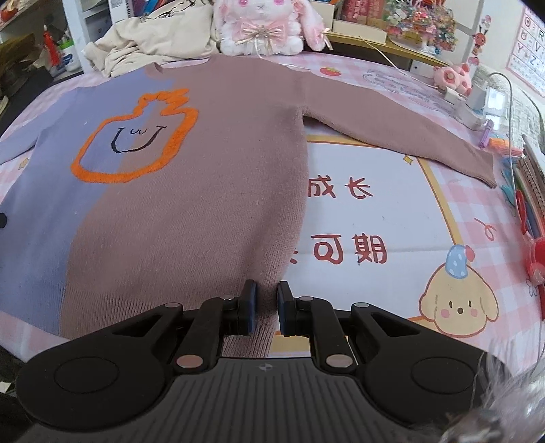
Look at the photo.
The point at [149, 276] sits 5.9 inches from the camera.
In camera coordinates, the point at [152, 141] has a depth of 9.8 inches.
The camera is separated from the brown sleeve at [402, 136] by 10.6 inches.
The point at [432, 155] appears at a camera distance of 9.9 inches.
The vector from the point at [132, 199] to the brown sleeve at [402, 136] has a length of 12.1 inches.
